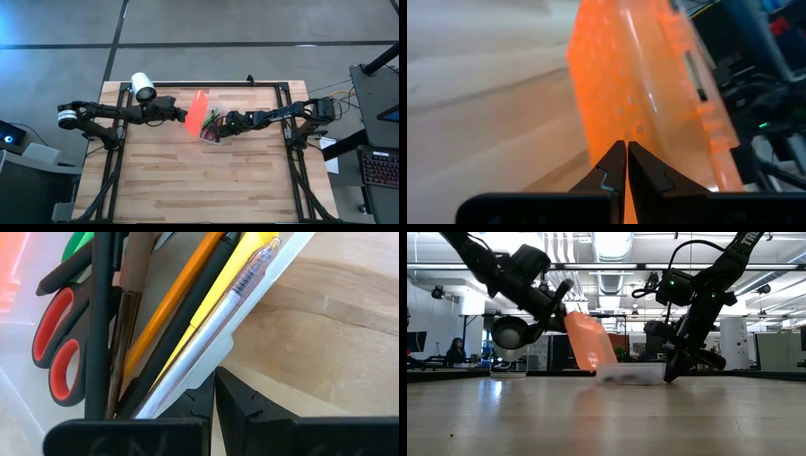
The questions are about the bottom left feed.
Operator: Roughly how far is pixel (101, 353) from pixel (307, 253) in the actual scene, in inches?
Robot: My estimate is 4.3 inches.
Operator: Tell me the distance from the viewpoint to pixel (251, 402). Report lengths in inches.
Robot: 2.7 inches from the camera.
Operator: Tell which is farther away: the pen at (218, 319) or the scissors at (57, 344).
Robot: The more distant is the scissors.
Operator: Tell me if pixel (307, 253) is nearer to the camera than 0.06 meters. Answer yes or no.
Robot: no
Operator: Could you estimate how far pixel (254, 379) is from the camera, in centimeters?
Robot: About 10.5 centimeters from the camera.
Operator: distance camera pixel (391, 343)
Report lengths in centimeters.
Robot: That's 8.4 centimeters.
